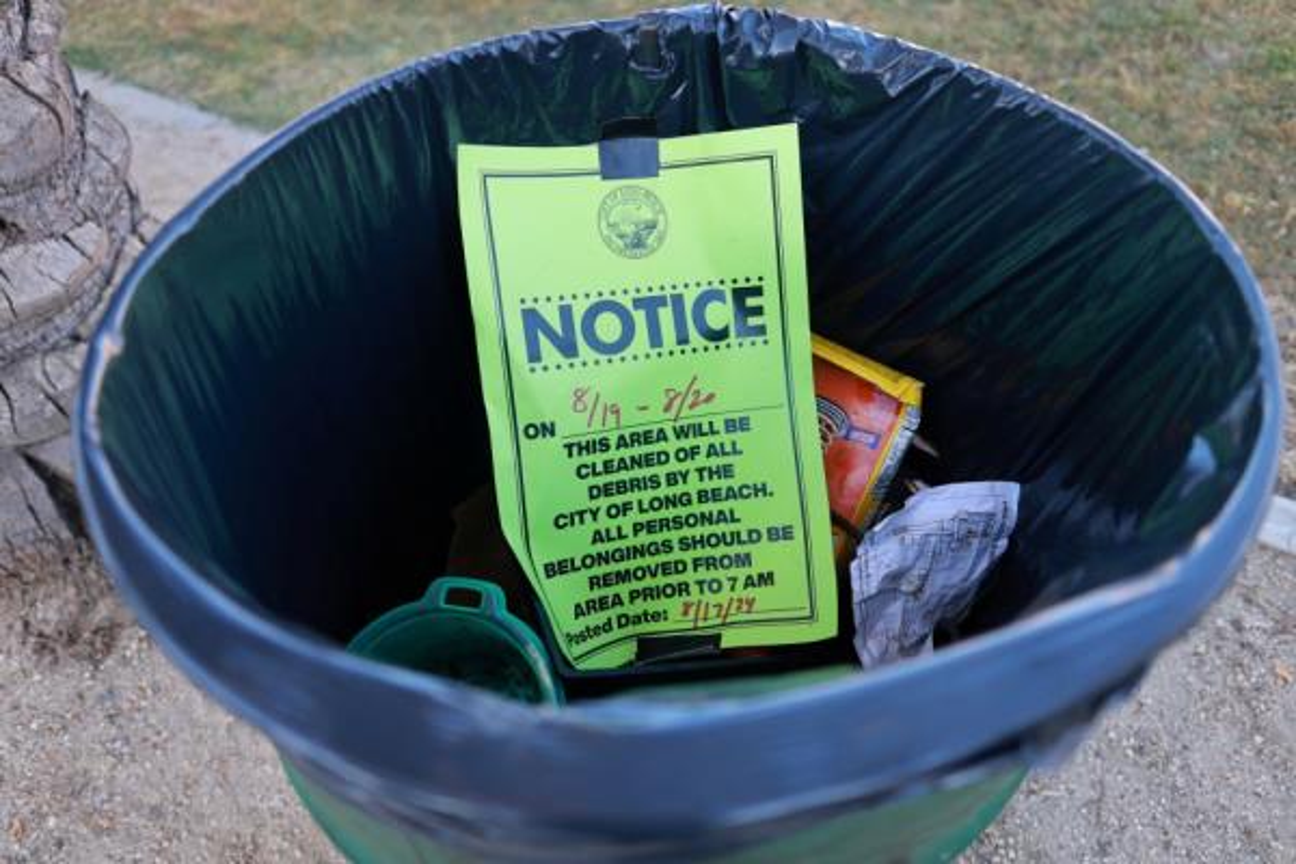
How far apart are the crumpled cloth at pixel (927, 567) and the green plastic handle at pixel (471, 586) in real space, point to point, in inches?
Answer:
About 10.6 inches.
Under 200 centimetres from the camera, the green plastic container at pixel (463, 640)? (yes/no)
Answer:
Yes.
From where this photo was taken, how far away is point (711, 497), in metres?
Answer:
About 1.106 metres.
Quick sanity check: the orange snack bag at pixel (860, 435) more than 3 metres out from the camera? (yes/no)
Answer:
No.
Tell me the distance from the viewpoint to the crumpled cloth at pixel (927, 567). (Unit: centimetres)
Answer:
About 106.5 centimetres.
